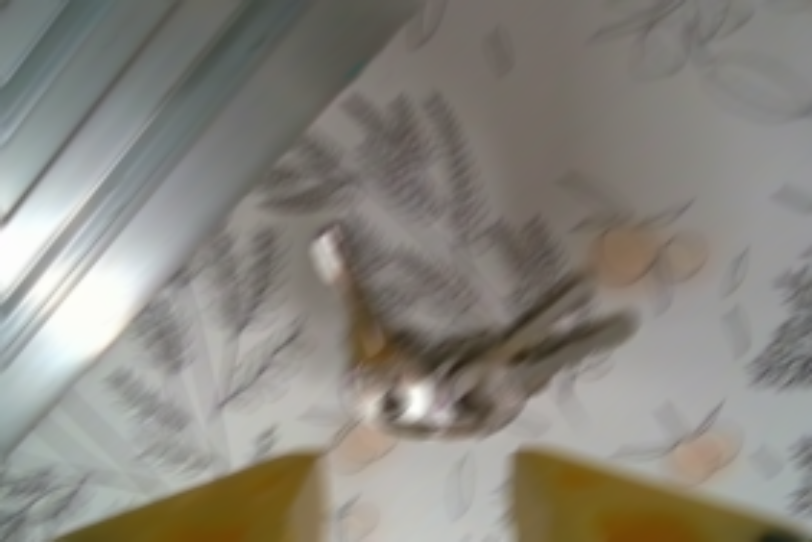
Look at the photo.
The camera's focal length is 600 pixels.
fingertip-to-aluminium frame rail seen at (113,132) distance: 83 millimeters.
